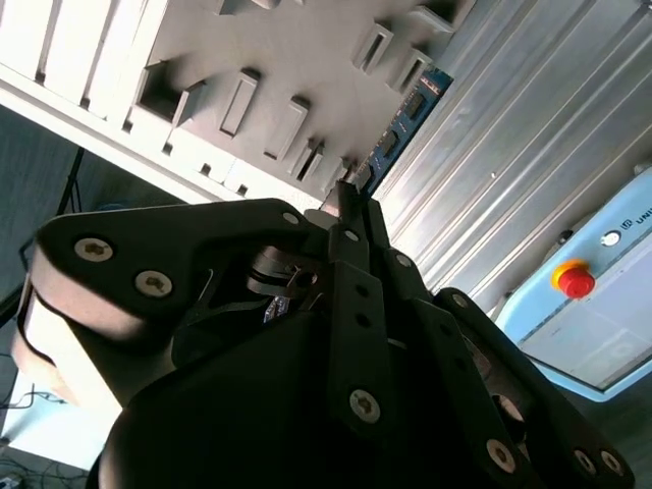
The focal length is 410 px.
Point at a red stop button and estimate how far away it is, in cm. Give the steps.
Location: (573, 278)
Endpoints: (563, 262), (581, 298)
Apparent size = √((581 - 563)² + (298 - 262)²) = 40 px
Real size ≈ 3.6 cm
Depth = focal length × real size / apparent size = 410 × 3.6 / 40 = 36.9 cm
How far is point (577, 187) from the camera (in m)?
0.390
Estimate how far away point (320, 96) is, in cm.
34.8
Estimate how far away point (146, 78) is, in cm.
30.9
